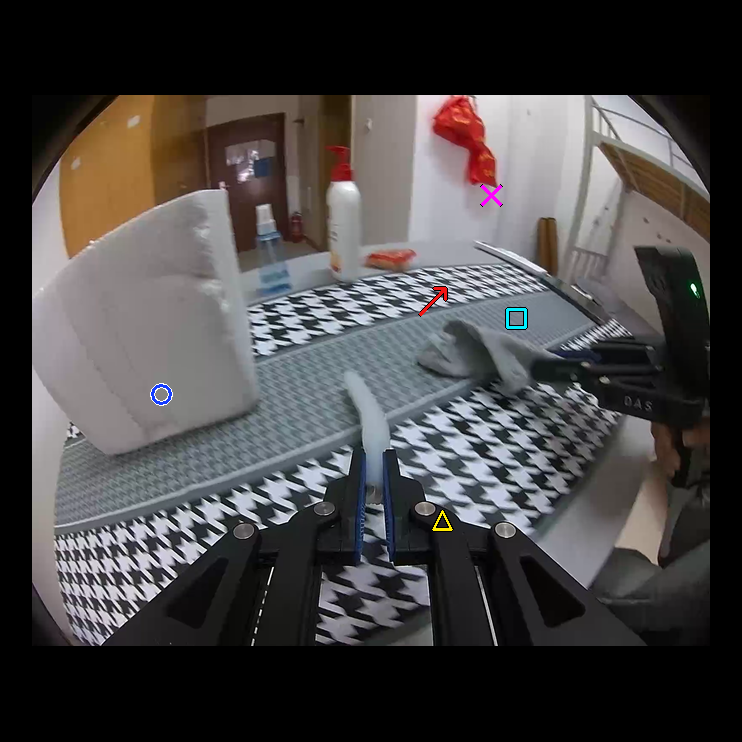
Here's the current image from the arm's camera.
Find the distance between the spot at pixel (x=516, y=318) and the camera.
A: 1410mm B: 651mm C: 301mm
C
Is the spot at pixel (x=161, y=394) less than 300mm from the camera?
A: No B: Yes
B
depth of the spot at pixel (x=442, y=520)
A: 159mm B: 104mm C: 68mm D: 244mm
C
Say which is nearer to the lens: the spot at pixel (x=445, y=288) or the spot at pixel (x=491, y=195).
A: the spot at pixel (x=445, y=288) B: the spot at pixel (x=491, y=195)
A
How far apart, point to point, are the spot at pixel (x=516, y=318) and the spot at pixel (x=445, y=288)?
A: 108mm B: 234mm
A
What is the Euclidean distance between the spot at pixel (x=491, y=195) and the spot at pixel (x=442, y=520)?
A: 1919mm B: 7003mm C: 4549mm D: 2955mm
A
